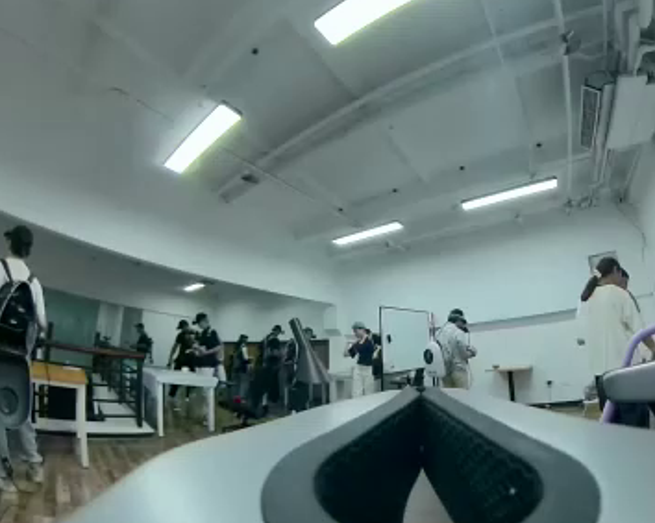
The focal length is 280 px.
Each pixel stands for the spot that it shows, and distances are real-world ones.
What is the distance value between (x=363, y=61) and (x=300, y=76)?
673 mm

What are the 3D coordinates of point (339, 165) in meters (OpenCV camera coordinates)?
(0.125, -1.285, 3.668)

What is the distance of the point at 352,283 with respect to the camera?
18.710 ft

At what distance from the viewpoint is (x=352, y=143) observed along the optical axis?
326.0 centimetres

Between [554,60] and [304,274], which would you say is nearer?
[554,60]

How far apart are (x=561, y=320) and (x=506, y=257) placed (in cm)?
131.4

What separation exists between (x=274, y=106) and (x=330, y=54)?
0.948 meters

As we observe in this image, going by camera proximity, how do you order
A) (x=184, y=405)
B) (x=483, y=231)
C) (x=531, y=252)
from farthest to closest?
(x=184, y=405)
(x=483, y=231)
(x=531, y=252)

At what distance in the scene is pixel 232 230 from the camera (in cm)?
462.9

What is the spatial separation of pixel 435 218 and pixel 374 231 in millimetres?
1197

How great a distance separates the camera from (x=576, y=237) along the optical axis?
120.81 inches

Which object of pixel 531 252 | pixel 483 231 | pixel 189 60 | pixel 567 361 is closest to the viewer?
pixel 189 60

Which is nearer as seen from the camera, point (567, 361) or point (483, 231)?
point (567, 361)

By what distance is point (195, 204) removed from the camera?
421.9 centimetres

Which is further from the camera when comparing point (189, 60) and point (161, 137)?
point (161, 137)

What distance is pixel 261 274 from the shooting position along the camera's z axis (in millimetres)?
4883

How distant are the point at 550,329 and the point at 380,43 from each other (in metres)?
4.241

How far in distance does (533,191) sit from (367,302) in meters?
3.608

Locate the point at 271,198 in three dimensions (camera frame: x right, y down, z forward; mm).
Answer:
(-924, -998, 4573)

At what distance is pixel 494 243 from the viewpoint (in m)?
3.937

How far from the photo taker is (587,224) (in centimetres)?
297.5

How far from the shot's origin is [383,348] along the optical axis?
3429 millimetres

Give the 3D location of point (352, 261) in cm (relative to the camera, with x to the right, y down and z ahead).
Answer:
(50.8, 0.1, 583.4)
